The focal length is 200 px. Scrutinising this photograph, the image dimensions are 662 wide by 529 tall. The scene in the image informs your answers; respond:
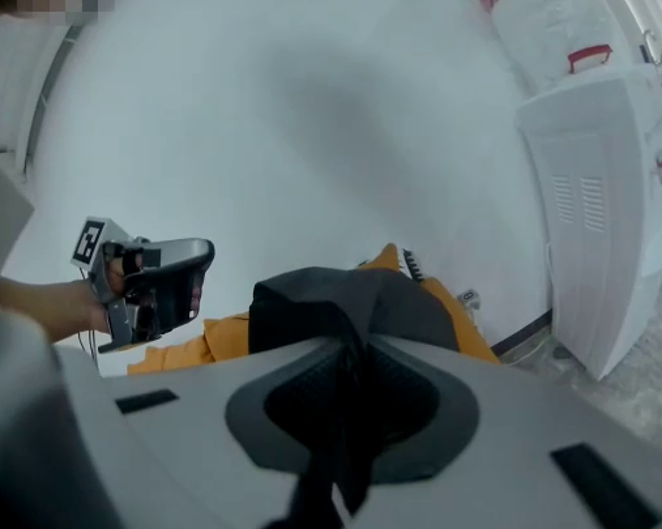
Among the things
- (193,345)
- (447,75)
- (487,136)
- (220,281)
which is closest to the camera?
(447,75)

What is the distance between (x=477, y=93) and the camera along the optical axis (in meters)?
0.292

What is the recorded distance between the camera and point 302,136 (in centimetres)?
40.9

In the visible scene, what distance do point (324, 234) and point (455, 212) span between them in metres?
0.344

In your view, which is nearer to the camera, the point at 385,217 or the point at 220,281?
the point at 385,217

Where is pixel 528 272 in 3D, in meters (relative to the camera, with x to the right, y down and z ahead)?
(0.621, 0.047, 0.452)

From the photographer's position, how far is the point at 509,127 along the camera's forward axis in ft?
1.006

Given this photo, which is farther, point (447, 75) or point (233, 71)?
point (233, 71)

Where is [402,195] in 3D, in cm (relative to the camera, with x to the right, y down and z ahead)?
(17.3, -16.6, 43.3)

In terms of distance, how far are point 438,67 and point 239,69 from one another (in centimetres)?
50.8

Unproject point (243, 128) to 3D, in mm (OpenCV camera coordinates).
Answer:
(-234, -337, 416)

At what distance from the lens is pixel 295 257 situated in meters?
0.542

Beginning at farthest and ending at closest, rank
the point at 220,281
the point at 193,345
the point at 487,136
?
the point at 220,281
the point at 193,345
the point at 487,136

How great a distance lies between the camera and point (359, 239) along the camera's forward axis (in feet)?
1.622

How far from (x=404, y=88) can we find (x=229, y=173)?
0.493 meters

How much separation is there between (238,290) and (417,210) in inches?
23.03

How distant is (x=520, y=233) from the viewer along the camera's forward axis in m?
0.414

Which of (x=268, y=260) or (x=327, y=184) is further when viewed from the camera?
(x=268, y=260)

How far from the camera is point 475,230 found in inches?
17.23

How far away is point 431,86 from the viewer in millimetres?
312

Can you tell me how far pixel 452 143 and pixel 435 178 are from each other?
99 millimetres

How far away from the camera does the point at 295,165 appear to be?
0.440 meters

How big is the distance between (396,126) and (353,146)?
11.4 cm
